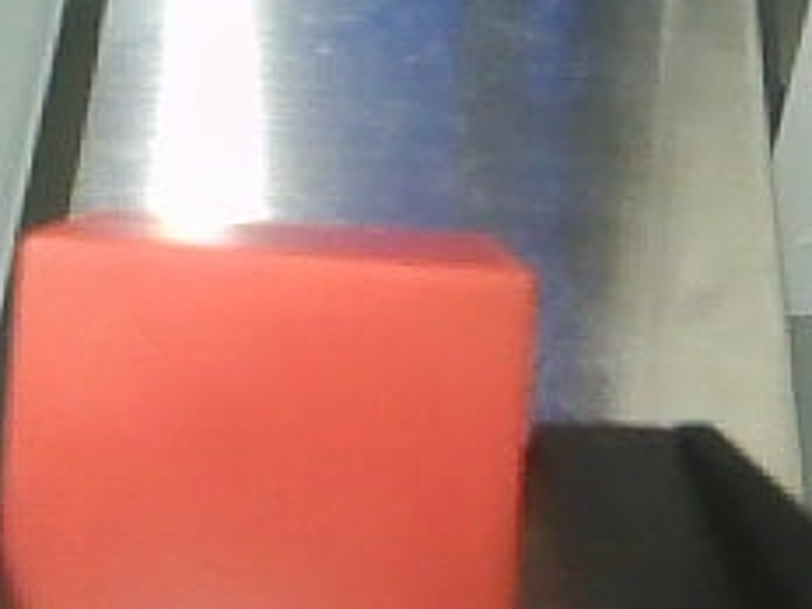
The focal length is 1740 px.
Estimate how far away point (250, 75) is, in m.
0.350
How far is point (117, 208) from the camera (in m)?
0.334
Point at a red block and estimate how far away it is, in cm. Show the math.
Location: (264, 446)
Opposite edges: (1, 488), (518, 519)
Apparent size = √((518 − 1)² + (519 − 488)²) = 518 px
Physical size ≈ 3.1 cm
Depth = focal length × physical size ÷ apparent size = 1740 × 3.1 ÷ 518 = 10.4 cm
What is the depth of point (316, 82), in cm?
34.7
